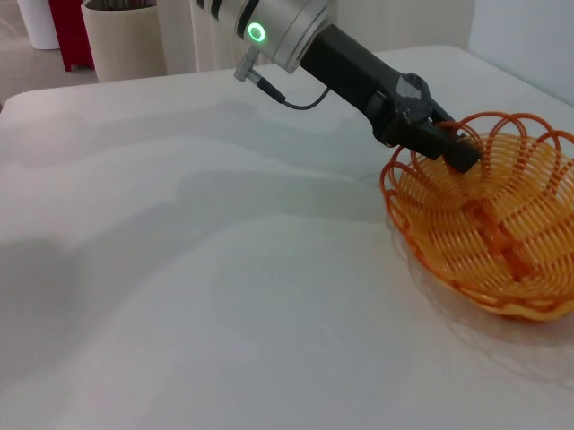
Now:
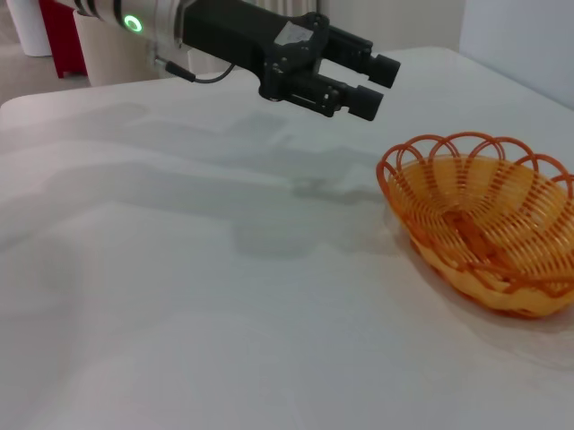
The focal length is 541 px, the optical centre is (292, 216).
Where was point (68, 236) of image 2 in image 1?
[72, 234]
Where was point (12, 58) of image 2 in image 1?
[19, 51]
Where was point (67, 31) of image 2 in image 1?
[75, 25]
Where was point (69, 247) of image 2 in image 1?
[72, 246]
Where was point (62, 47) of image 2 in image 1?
[69, 40]
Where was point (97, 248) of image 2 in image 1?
[100, 247]
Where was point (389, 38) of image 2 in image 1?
[398, 36]
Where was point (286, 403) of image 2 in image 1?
[289, 409]
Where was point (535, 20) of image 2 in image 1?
[547, 19]
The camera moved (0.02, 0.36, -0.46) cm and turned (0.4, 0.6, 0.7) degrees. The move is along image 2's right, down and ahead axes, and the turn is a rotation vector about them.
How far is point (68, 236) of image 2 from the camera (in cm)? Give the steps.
In image 1: (72, 234)
Lens distortion: small
Without the rotation = (72, 234) rotated by (-0.4, -0.6, -0.7) degrees = (66, 241)
Disparity in y = 241 - 236 = 5 px, too small to triangulate
Depth ≈ 39.2 cm
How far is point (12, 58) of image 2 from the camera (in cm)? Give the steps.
In image 1: (19, 51)
Lens distortion: small
Without the rotation = (19, 51) rotated by (-0.4, -0.6, -0.7) degrees = (10, 58)
Disparity in x = 10 - 12 = -2 px, too small to triangulate
Depth ≈ 275.9 cm
